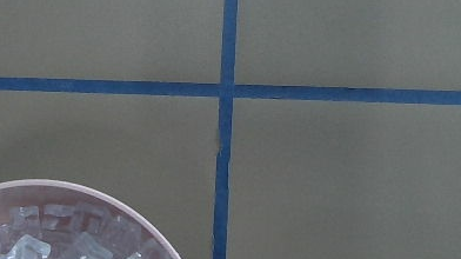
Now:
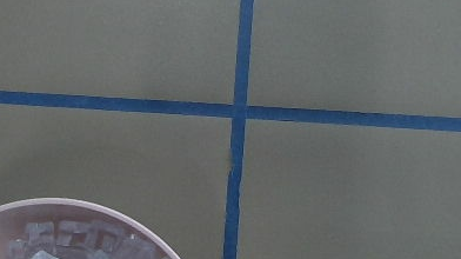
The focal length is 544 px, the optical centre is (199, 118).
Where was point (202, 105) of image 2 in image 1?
[189, 85]
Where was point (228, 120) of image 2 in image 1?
[216, 100]
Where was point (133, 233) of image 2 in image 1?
[119, 214]
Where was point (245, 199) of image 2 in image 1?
[234, 179]
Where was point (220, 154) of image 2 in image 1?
[208, 135]
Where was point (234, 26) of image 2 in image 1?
[219, 4]
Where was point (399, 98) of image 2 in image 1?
[389, 72]
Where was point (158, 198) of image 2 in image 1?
[146, 180]
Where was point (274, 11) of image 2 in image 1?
out of view
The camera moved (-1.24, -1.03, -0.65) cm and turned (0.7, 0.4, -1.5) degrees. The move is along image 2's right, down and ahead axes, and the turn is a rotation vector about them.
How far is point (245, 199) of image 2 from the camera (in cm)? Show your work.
Match in image 1: (234, 179)
Lens distortion: small
With the camera's turn undone = (234, 179) rotated by (-0.7, -0.4, 1.5) degrees = (229, 187)
Disparity in x = 229 - 245 = -16 px
Pixels from centre = 229 - 199 = 30 px
Depth = (focal length * move right - pixels from centre * move ahead) / disparity = (544 * (-1.24) - 30 * (-0.65)) / (-16) = (-674.56 - (-19.5)) / (-16) = -655.06 / (-16) = 40.9 cm
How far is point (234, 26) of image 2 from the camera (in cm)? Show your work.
Match in image 1: (219, 4)
Lens distortion: small
With the camera's turn undone = (219, 4) rotated by (-0.7, -0.4, 1.5) degrees = (218, 11)
Disparity in x = 218 - 234 = -16 px
Pixels from centre = 218 - 199 = 19 px
Depth = (focal length * move right - pixels from centre * move ahead) / disparity = (544 * (-1.24) - 19 * (-0.65)) / (-16) = (-674.56 - (-12.35)) / (-16) = -662.21 / (-16) = 41.4 cm
